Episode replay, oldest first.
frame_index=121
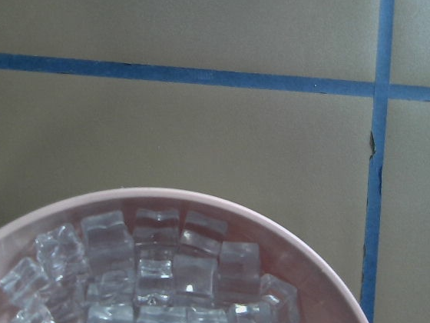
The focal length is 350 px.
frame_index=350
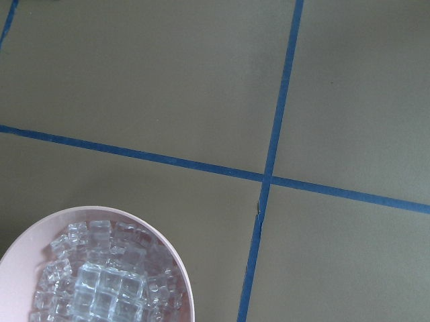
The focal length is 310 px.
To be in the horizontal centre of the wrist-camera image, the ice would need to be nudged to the right.
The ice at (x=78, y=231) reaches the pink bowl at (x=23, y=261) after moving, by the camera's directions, 2.0 inches left, 1.1 inches down and 0.7 inches back.
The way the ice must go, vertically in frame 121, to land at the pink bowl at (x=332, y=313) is down.
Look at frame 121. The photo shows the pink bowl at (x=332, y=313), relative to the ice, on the right.
